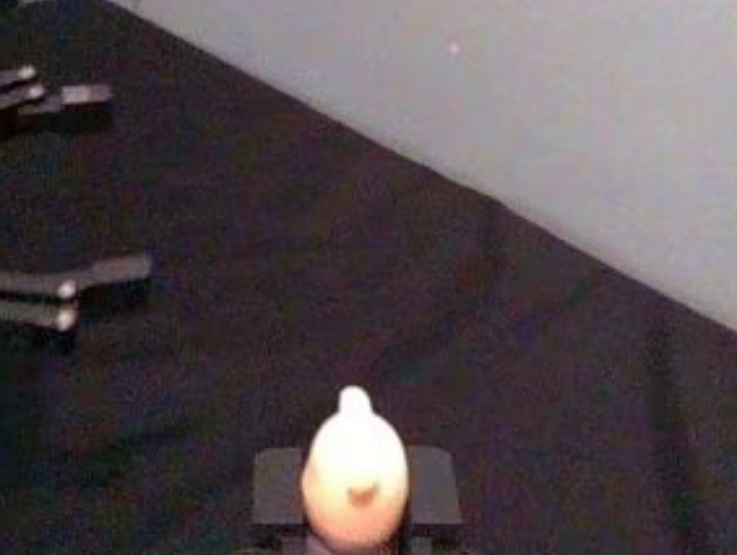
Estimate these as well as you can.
Prompt: Quick check: how far is pixel (128, 84) from pixel (79, 256) in centimeters? No need to be exact. Answer in JSON.
Response: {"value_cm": 19}

Prompt: Based on this photo, what's the distance between pixel (118, 498) and pixel (313, 392) in centimeters? No need to be exact. Answer in JSON.
Response: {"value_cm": 9}

Prompt: what depth is pixel (128, 84) at
Answer in centimeters. No need to be exact. Answer in JSON.
Response: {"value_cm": 67}

Prompt: Depth estimate for pixel (141, 501), please. Answer in centimeters. No need to be exact. Answer in JSON.
Response: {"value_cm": 39}

